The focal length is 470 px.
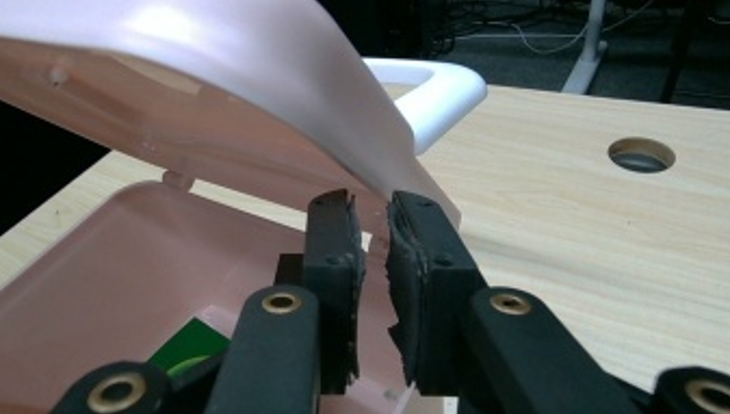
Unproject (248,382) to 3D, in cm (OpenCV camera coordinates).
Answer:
(-1.3, 1.9, 5.2)

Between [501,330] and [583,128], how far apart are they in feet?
1.471

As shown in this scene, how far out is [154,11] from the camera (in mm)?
69

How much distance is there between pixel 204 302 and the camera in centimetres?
35.6

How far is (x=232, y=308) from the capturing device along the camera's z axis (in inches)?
13.77

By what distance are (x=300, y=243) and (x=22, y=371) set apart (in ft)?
0.570

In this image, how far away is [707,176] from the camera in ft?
1.287

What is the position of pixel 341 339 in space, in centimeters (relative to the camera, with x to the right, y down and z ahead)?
(-0.4, 2.0, 7.3)

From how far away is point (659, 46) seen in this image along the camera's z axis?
66.36 inches

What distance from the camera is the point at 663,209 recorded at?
1.228 feet

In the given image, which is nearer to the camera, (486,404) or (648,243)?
(486,404)

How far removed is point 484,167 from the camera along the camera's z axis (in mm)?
438

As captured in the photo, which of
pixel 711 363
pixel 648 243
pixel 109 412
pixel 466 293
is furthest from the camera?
pixel 648 243

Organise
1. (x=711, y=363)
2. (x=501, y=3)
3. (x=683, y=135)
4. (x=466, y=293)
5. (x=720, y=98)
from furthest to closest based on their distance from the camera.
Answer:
1. (x=501, y=3)
2. (x=720, y=98)
3. (x=683, y=135)
4. (x=711, y=363)
5. (x=466, y=293)

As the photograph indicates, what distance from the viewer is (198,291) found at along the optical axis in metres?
0.347

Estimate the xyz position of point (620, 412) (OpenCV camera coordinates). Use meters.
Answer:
(0.025, 0.020, 0.049)

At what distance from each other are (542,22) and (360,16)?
76.6cm

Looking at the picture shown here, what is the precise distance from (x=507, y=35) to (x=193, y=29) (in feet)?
6.717

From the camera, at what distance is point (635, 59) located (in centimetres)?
165.2

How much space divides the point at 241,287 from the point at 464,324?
271 mm

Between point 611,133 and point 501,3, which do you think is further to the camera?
point 501,3

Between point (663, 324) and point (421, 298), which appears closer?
point (421, 298)

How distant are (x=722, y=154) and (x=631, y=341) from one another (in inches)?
8.16
